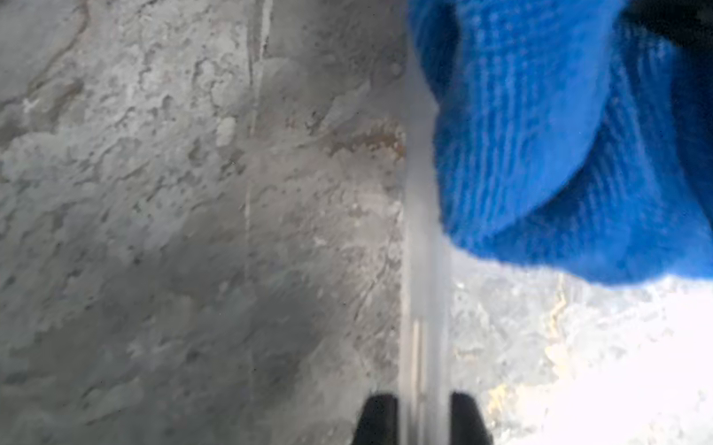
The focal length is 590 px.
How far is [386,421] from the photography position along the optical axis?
0.302ft

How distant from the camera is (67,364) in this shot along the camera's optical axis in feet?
0.444

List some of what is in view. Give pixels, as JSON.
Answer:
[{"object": "crumpled blue cloth", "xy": [559, 73]}]

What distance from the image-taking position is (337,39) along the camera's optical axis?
0.427 feet

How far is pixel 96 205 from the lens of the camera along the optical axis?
0.133 m

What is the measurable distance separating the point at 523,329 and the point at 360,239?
41 millimetres

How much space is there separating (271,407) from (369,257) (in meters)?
0.035

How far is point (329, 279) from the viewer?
0.442 ft

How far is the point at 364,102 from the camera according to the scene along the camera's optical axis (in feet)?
0.431

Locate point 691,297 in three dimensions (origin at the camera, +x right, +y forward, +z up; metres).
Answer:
(0.078, 0.136, -0.016)

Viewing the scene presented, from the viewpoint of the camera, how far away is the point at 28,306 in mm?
134

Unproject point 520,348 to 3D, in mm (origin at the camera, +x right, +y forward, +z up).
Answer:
(37, 136, -25)

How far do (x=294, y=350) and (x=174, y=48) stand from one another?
66 millimetres

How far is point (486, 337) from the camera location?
136mm

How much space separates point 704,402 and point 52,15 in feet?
0.542
